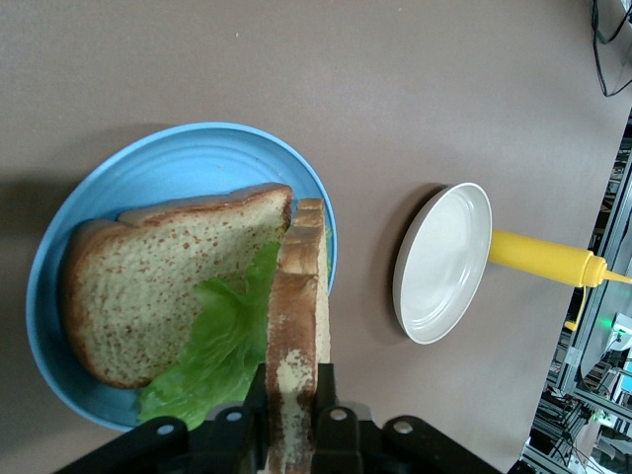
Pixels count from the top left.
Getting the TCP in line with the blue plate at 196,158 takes 6.4 cm left and 10.6 cm up.
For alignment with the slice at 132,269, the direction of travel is left.
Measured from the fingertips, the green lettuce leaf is 7.4 cm away.
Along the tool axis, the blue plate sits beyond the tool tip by 7.4 cm.
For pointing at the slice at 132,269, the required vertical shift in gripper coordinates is up.
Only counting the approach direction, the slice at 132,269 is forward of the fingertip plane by 4.3 cm.
